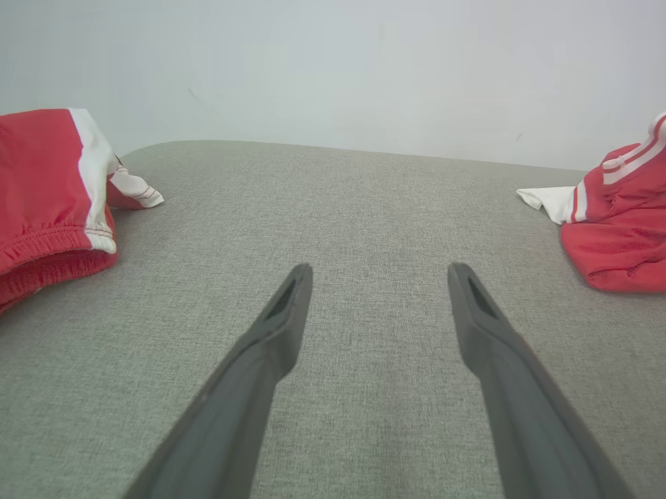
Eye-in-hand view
Question: Not the pixel distance, the real one: how far is the spot at pixel [540, 26] from the spot at pixel [415, 418]? I need it in m. Reply in plain English.
Answer: A straight line from the spot at pixel [540, 26] to the spot at pixel [415, 418] would be 0.622 m long.

Question: The spot at pixel [540, 26] nearer to the lens than the spot at pixel [58, 36]? Return a boolean.
Answer: true

Question: the spot at pixel [329, 127] vs the spot at pixel [405, 260], which is further away
Reply in plain English.
Answer: Comparing how far the spot at pixel [329, 127] and the spot at pixel [405, 260] are from the camera, the farther is the spot at pixel [329, 127].

Question: Which one's nearer, the spot at pixel [415, 418] or the spot at pixel [129, 62]? Reply in plain English.
Answer: For the spot at pixel [415, 418] versus the spot at pixel [129, 62], closer to the camera is the spot at pixel [415, 418].

Question: What's the depth to the spot at pixel [644, 352]? I need it in m. Reply in plain English.
Answer: The picture puts the spot at pixel [644, 352] at a depth of 0.181 m.

Question: From the spot at pixel [329, 127], how far is the spot at pixel [58, 36]? I need it in m. Reply in plain English.
Answer: The real-world distance between the spot at pixel [329, 127] and the spot at pixel [58, 36] is approximately 0.481 m.

Question: Based on this photo, what's the distance between the spot at pixel [644, 352] and the spot at pixel [405, 260]? I need it in m. Reply in plain English.
Answer: The spot at pixel [644, 352] and the spot at pixel [405, 260] are 0.169 m apart.

